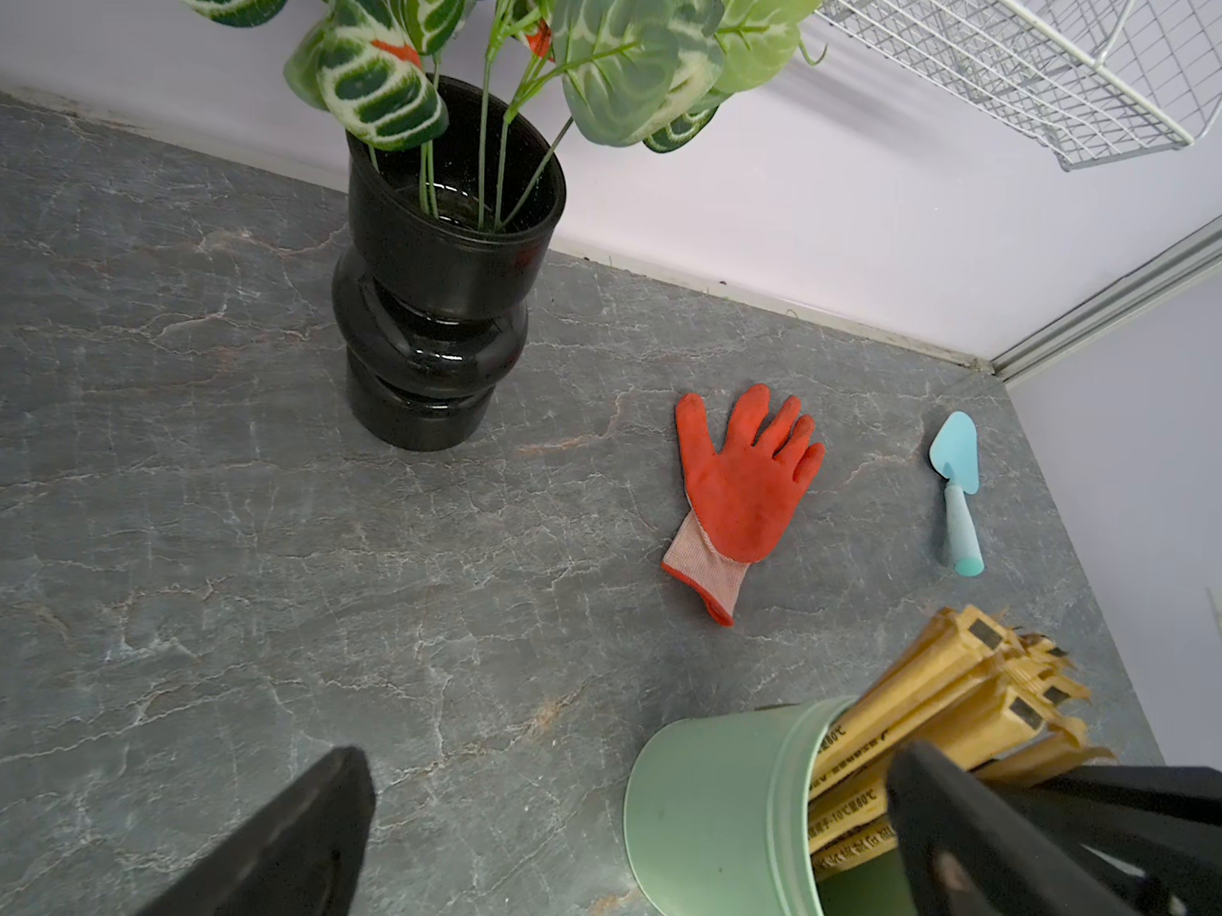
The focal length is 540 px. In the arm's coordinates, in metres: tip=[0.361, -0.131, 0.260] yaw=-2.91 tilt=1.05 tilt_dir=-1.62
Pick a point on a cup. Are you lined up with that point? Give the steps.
Cup: at (717, 821)
Going straight down, the gripper lands at: (425, 790)
Gap right in the image ≈ 0.114 m
Gap up in the image ≈ -0.013 m
Image right, in the arm's axes = (cos(yaw), sin(yaw)) = (cos(-2.91), sin(-2.91)) = (-0.973, -0.230)
Image up, in the arm's axes = (-sin(yaw), cos(yaw)) = (0.230, -0.973)
Move = gap right × image right + gap up × image up = 0.114 × (-0.973, -0.230) + (-0.013) × (0.230, -0.973) = (-0.114, -0.014) m
New position = tip + move = (0.361, -0.131) + (-0.114, -0.014) = (0.247, -0.145) m
Distance to move = √((-0.114)² + (-0.014)²) = 0.115 m
Lined up (within 0.02 m)? 0.115 ≥ 0.02, so no
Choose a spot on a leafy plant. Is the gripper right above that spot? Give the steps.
Leafy plant: at (630, 68)
Going straight down, the gripper lands at: (425, 790)
Gap right in the image ≈ -0.001 m
Gap up in the image ≈ 0.201 m
Image right, in the arm's axes = (cos(yaw), sin(yaw)) = (cos(-2.91), sin(-2.91)) = (-0.973, -0.230)
Image up, in the arm's axes = (-sin(yaw), cos(yaw)) = (0.230, -0.973)
Move = gap right × image right + gap up × image up = -0.001 × (-0.973, -0.230) + 0.201 × (0.230, -0.973) = (0.047, -0.195) m
New position = tip + move = (0.361, -0.131) + (0.047, -0.195) = (0.408, -0.326) m
Distance to move = √(0.047² + (-0.195)²) = 0.201 m
Lined up (within 0.02 m)? 0.201 ≥ 0.02, so no
